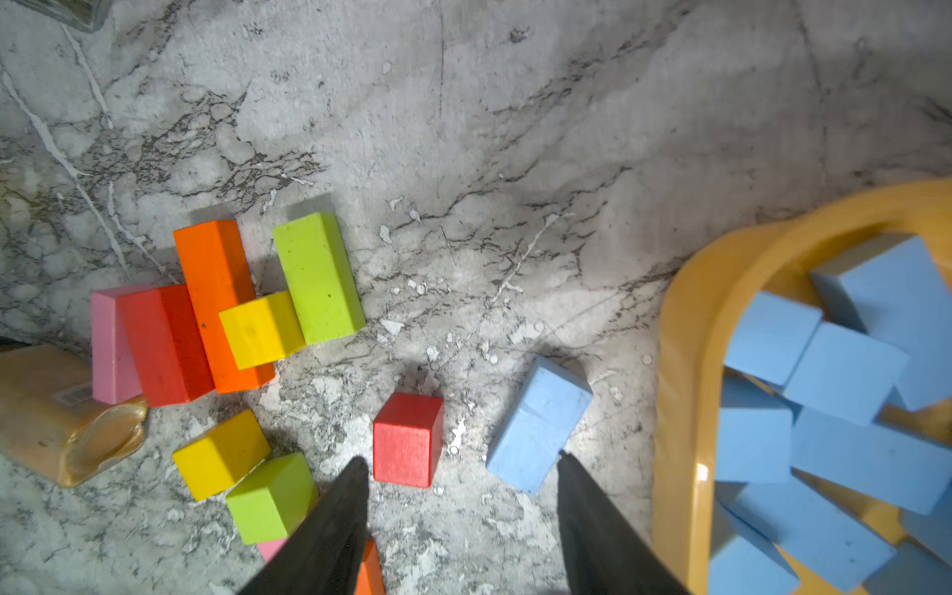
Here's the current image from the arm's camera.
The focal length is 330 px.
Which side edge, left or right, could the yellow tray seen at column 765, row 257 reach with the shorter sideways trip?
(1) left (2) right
(2)

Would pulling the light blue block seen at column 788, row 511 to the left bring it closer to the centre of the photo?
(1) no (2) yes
(2)

